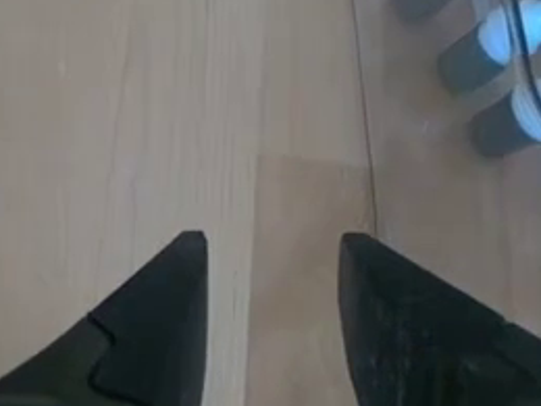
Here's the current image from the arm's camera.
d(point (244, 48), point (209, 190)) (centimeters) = 5.2
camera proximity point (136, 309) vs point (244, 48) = point (136, 309)
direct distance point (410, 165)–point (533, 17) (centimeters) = 6.0
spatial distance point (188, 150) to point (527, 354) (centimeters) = 14.8
